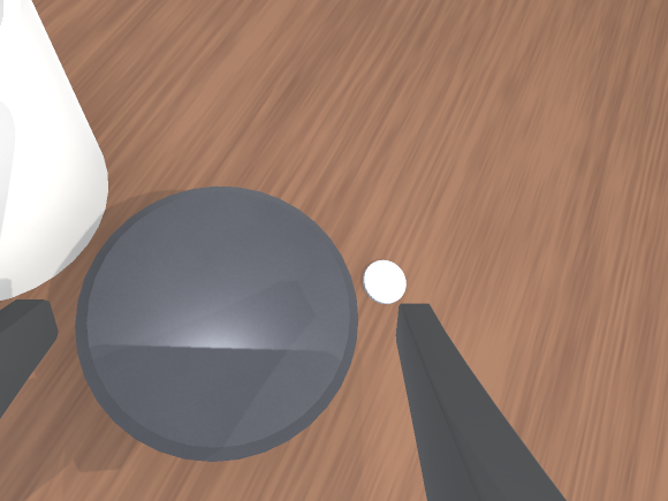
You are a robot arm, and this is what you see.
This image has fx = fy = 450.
The Euclidean distance from the coin at (384, 281) to pixel (165, 370) measures 94 millimetres.
The photo places the can at (217, 324) at a depth of 133 millimetres.
The distance from the camera to the coin at (384, 281) comes out to 186 millimetres.
Pixel (165, 370) has a depth from the camera of 125 millimetres.
Pixel (566, 1) has a depth from the camera of 274 millimetres.
